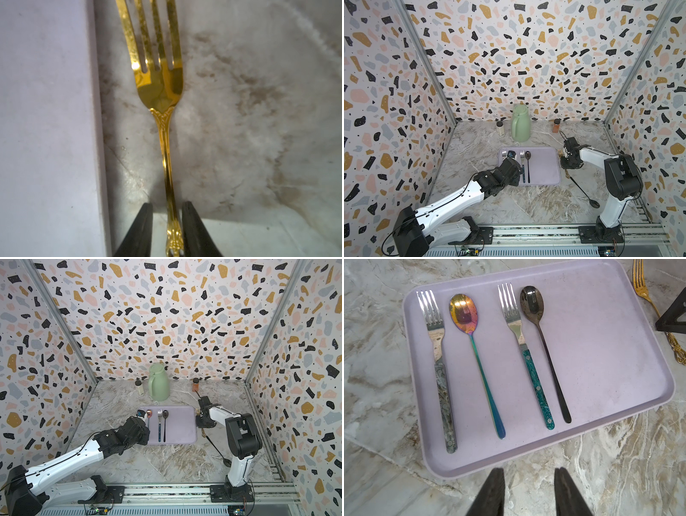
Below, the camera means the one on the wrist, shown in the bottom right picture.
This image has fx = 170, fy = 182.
What depth does the camera see the lilac tray at [608, 351] at? Use cm. Reply in plain English.
Answer:
Roughly 28.5 cm from the viewpoint.
narrower than 11 cm, the lilac tray at [608, 351]?
Answer:
No
longest dimension the lilac tray at [608, 351]
Use cm. Reply in plain English.
Answer:
around 38.8 cm
